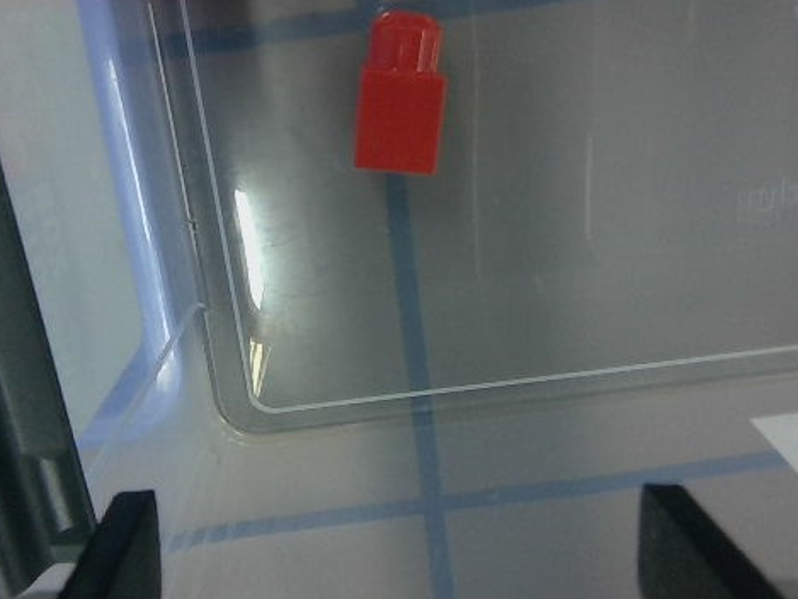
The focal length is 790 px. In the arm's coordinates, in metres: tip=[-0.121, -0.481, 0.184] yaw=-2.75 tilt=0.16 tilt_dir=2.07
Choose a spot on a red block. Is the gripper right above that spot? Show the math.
Red block: pixel (402, 92)
Going straight down, the gripper lands at: (355, 234)
Error right in the picture ≈ 0.017 m
Error up in the picture ≈ 0.067 m
Picture right, in the arm's axes = (cos(yaw), sin(yaw)) = (cos(-2.75), sin(-2.75)) = (-0.924, -0.382)
Picture up, in the arm's axes = (-sin(yaw), cos(yaw)) = (0.382, -0.924)
Move = error right · picture right + error up · picture up = 0.017 · (-0.924, -0.382) + 0.067 · (0.382, -0.924) = (0.010, -0.068) m
New position = tip + move = (-0.121, -0.481) + (0.010, -0.068) = (-0.111, -0.549) m
Length of the move = √(0.010² + (-0.068)²) = 0.069 m
Lined up (within 0.02 m)? 0.069 ≥ 0.02, so no
